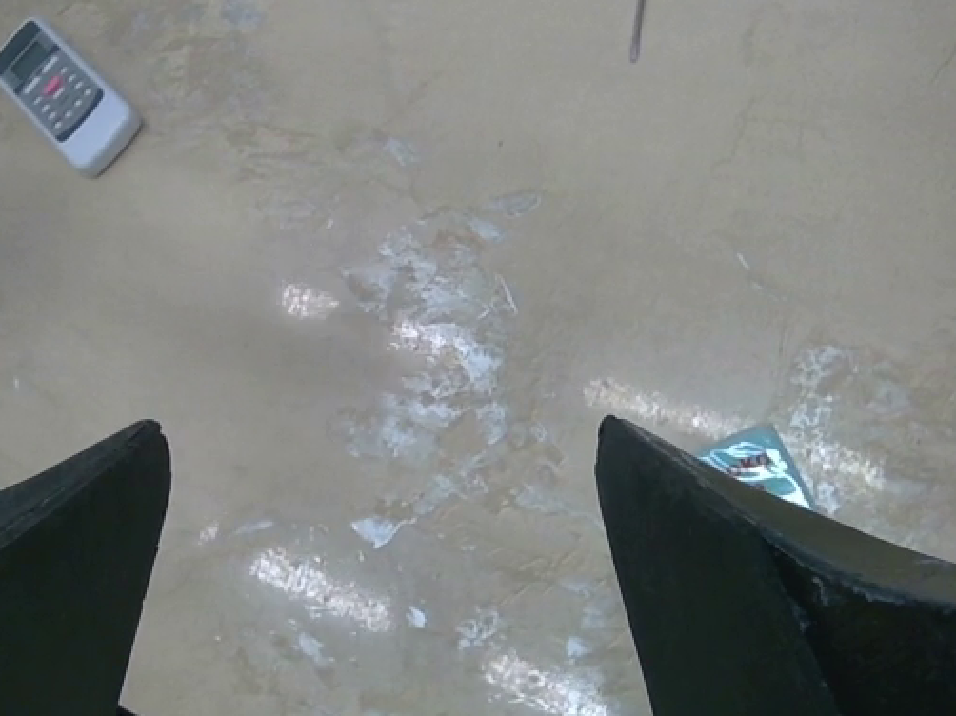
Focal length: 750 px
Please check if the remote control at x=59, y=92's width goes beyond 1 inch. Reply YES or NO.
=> YES
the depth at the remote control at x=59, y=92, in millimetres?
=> 495 millimetres, roughly.
